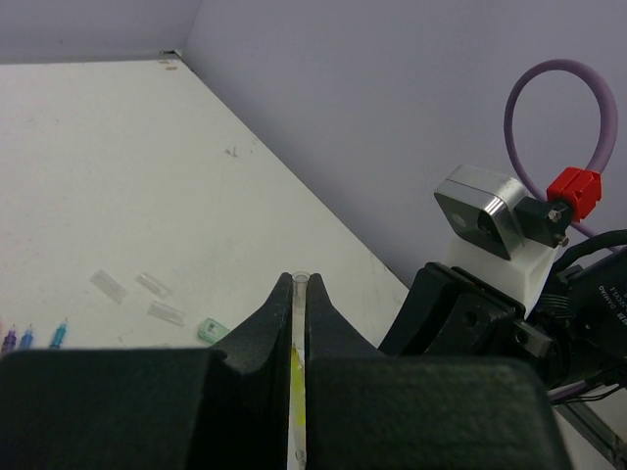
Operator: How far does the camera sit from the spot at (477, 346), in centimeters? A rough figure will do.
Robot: I'd estimate 18 cm.
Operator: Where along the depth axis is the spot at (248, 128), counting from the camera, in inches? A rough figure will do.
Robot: Looks like 31 in.
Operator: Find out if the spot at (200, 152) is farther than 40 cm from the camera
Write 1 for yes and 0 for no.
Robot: 1
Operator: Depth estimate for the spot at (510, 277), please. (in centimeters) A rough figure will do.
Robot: 19 cm.
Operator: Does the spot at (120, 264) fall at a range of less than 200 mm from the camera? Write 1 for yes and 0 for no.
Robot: 0
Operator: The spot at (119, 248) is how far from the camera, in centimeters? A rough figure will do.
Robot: Depth: 47 cm.
